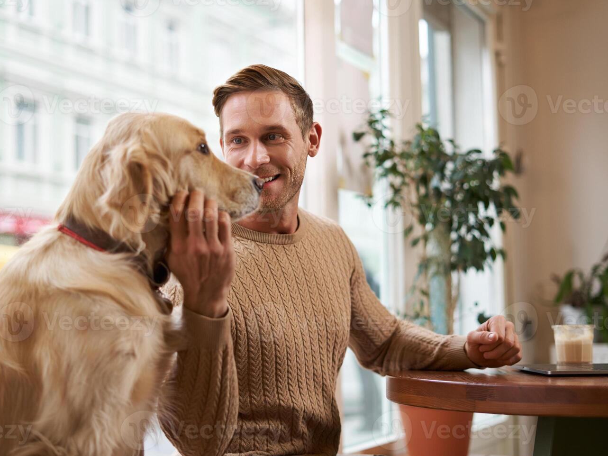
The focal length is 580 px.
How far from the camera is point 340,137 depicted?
106 inches

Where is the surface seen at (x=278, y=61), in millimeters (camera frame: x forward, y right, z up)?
(2595, -114, 742)

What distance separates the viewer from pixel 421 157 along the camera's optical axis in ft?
9.10

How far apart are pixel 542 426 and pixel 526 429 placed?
2.85m

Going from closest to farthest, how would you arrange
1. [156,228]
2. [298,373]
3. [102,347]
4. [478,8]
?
[102,347], [156,228], [298,373], [478,8]

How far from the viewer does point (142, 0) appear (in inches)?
83.0

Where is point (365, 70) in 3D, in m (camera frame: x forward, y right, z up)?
(2.94, 0.31, 0.80)

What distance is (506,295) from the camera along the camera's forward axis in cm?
414

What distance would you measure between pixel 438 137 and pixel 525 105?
204 cm

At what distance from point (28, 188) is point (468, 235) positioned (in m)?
2.36

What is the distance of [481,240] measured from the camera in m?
2.93

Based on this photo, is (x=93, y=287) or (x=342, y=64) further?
(x=342, y=64)

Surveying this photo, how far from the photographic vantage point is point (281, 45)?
2.60 meters

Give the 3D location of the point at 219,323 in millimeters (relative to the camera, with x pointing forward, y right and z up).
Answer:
(1022, -149, -168)

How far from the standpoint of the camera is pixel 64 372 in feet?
2.68

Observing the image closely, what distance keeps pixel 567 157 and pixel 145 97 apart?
319 cm

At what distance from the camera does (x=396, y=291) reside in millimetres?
3112

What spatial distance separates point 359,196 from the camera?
8.87 feet

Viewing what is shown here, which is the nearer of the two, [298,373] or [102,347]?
[102,347]

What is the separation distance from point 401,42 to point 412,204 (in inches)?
37.7

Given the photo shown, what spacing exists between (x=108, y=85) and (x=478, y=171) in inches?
69.6

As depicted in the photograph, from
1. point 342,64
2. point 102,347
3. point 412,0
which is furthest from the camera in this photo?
point 412,0
